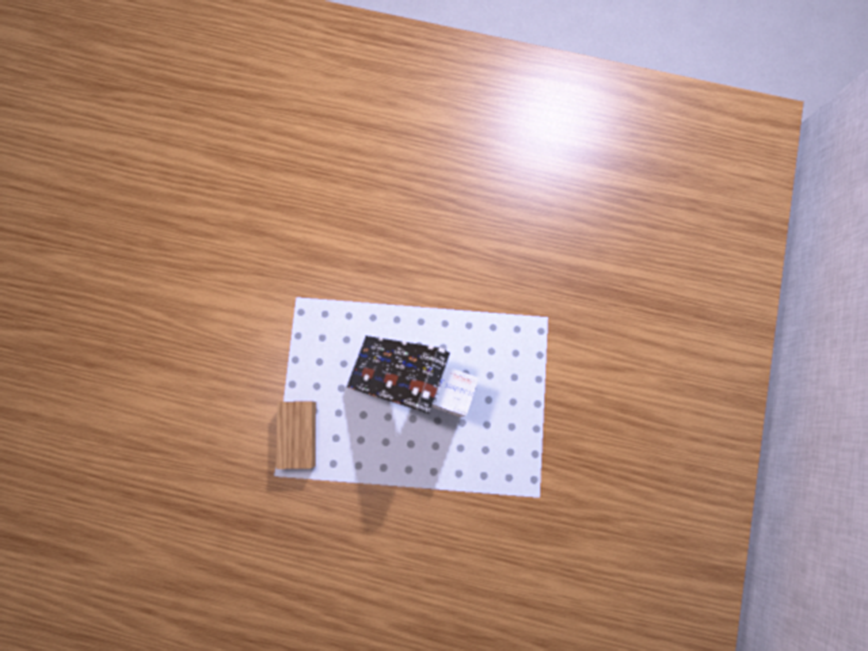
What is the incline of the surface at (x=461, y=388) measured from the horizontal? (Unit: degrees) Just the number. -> 0
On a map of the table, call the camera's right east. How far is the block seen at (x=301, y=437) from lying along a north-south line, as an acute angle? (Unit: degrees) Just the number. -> 6
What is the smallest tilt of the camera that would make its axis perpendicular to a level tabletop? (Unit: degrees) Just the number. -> 10
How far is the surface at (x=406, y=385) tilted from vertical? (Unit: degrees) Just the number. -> 38
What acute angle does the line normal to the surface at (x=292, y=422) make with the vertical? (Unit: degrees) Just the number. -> 0
